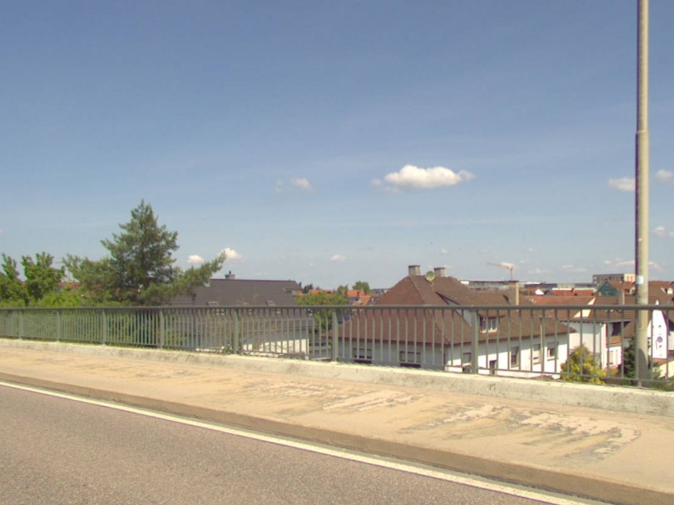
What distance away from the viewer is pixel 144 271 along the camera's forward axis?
69.0ft

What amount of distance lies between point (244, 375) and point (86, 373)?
315 cm

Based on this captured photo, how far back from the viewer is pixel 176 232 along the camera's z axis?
70.4 feet

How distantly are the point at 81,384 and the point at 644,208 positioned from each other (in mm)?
8507

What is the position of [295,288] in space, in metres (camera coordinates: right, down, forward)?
(-3.87, 3.42, 58.37)

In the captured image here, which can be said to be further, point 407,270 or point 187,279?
point 407,270

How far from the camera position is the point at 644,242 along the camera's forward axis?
6.91m

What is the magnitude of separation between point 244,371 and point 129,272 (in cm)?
1137

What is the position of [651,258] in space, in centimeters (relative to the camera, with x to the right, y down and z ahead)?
(356, 7, 694)

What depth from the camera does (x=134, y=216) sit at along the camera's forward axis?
1963cm

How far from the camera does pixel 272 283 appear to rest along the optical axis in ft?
187

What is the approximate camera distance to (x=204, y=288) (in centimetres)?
2254

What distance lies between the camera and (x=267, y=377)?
32.3 feet

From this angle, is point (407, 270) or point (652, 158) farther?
point (407, 270)

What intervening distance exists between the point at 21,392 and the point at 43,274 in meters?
26.2

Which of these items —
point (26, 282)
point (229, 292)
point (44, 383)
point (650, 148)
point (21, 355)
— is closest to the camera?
point (650, 148)

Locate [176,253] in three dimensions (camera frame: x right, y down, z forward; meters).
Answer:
(-5.54, 0.03, 21.32)

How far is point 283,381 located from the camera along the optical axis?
9.41 metres

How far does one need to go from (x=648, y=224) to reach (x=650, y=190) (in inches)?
15.6

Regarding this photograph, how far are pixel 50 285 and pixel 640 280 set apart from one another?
33.0 meters

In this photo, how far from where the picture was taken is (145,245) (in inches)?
831

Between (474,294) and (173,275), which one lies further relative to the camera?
(474,294)

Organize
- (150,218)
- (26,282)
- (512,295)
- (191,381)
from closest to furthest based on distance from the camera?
(191,381) < (150,218) < (26,282) < (512,295)
